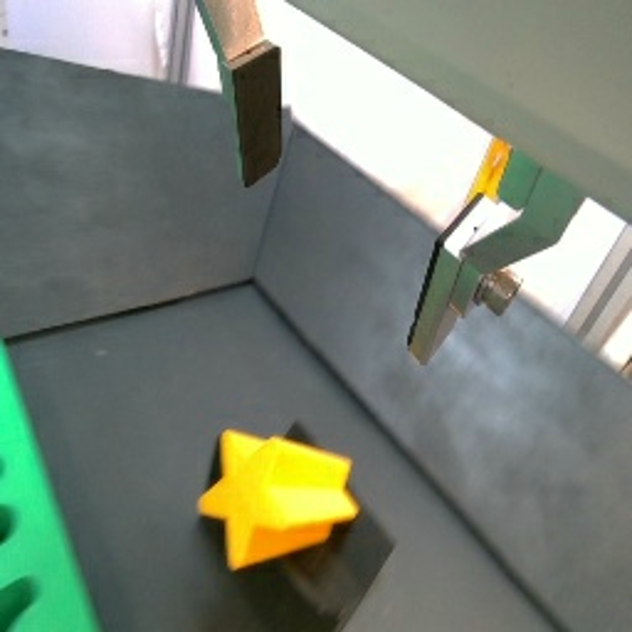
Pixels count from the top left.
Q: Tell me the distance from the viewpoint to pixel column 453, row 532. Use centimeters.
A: 39.5 cm.
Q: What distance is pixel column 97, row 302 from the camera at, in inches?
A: Maybe 16.0 in.
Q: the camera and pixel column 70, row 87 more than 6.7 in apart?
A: yes
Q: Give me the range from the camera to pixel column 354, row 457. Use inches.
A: Looks like 16.4 in.
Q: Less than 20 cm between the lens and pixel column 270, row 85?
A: yes
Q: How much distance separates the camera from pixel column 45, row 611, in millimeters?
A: Maybe 197 mm.
